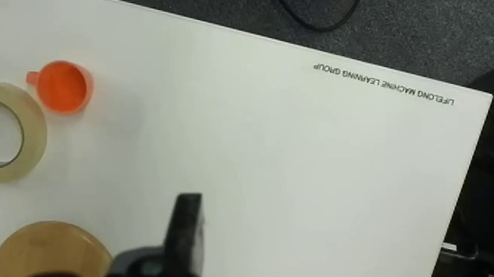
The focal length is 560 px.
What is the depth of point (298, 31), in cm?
135.4
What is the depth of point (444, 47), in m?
1.34
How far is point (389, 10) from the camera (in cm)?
132.9
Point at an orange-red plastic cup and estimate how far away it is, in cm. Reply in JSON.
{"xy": [60, 81], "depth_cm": 62.3}
